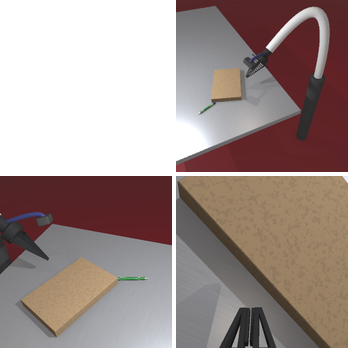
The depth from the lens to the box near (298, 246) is 0.180 metres.
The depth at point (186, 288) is 0.163 metres.
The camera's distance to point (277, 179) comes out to 0.184 metres.
